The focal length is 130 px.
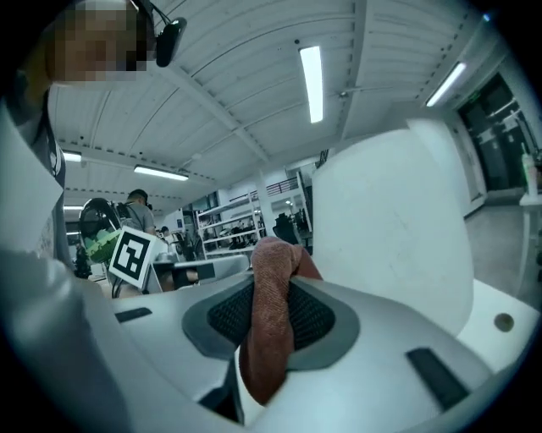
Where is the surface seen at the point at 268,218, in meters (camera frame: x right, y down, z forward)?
(-0.105, 0.111, 3.258)

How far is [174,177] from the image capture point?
88.31 inches

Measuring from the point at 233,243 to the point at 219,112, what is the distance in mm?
2958

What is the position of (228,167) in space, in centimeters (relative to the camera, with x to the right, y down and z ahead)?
(-120.3, -129.9, 330.1)

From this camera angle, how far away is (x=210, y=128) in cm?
183.8

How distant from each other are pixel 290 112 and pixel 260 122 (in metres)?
0.55

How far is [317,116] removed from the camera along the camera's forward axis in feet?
5.11

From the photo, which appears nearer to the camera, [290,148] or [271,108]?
[271,108]

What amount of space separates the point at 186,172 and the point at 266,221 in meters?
2.43

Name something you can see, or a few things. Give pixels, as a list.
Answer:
- shade [398,229]
- cloth [269,314]

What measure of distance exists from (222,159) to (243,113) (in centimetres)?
140.3

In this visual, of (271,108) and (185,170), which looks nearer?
(271,108)

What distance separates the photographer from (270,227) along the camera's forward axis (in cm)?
321.8

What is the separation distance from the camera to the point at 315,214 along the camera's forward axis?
0.15 m

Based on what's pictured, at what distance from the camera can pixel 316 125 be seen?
2318 millimetres

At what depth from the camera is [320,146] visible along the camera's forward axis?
2.88m

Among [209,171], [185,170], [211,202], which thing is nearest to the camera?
[185,170]

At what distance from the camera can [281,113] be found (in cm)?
188.1
